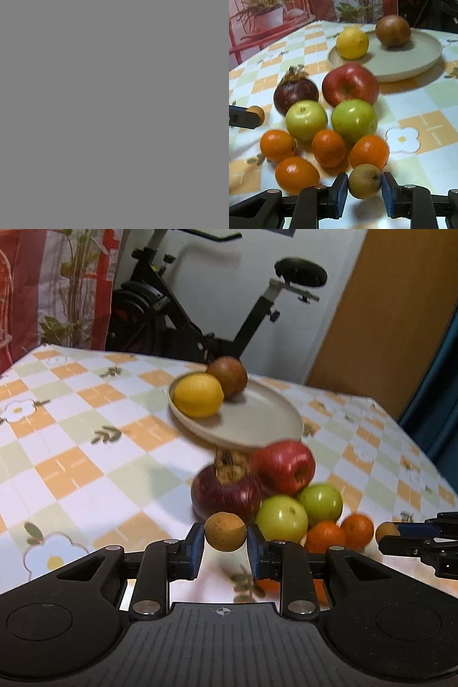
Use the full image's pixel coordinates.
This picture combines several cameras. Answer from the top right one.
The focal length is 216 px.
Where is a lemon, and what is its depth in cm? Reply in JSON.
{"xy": [351, 42], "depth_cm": 33.5}
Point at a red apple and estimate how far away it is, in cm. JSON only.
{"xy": [349, 84], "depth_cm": 23.3}
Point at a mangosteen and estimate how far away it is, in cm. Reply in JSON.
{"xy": [295, 92], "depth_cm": 24.5}
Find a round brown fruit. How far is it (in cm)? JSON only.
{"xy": [392, 30], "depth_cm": 35.1}
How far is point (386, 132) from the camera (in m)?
0.23
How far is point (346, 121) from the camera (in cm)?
20.7
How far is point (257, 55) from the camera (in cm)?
51.6
